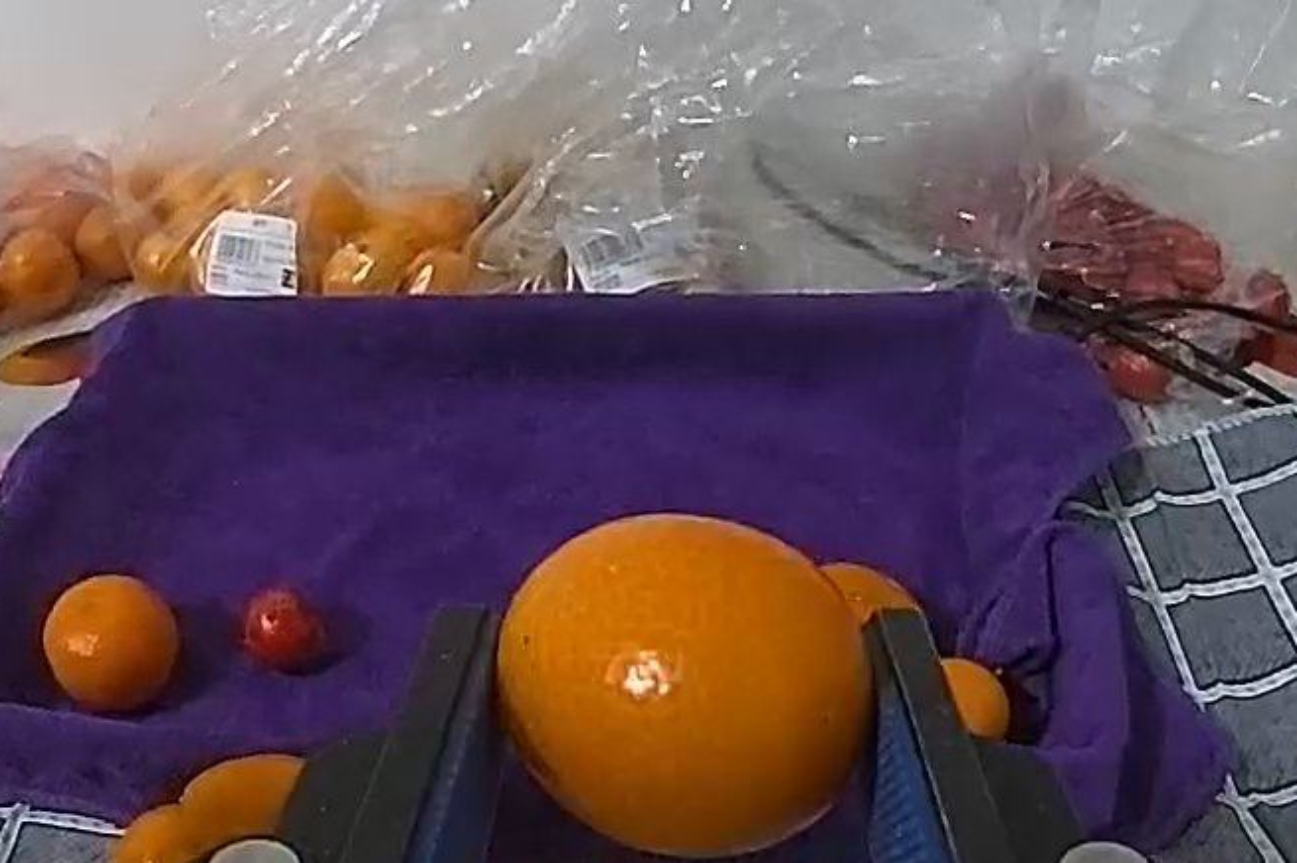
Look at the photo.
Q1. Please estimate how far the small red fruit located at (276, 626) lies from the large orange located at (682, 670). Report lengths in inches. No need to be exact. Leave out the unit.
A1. 10

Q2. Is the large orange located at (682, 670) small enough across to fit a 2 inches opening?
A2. yes

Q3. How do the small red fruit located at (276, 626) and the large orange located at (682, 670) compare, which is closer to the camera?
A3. large orange

